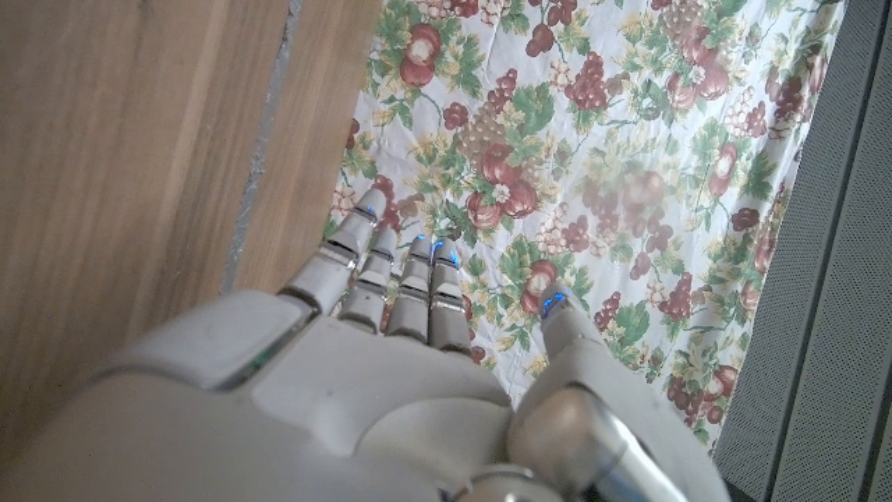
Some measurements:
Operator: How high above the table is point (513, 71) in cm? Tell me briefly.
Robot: Measured up from the table, point (513, 71) is at 23.4 cm.
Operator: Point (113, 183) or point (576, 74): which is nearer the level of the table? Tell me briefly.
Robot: The one that's lower is point (113, 183).
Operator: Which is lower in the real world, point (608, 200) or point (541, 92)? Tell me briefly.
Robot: The one that's lower is point (541, 92).
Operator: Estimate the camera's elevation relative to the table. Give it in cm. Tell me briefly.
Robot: The camera is 12.6 cm above the table.
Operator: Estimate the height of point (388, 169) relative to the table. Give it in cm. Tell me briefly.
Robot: Relative to the table, the height of point (388, 169) is 7.1 cm.
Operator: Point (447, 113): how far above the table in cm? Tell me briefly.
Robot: Relative to the table, the height of point (447, 113) is 14.3 cm.
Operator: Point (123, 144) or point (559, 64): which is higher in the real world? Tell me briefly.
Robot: The one that's higher is point (559, 64).
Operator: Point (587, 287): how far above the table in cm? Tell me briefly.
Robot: Relative to the table, the height of point (587, 287) is 47.6 cm.
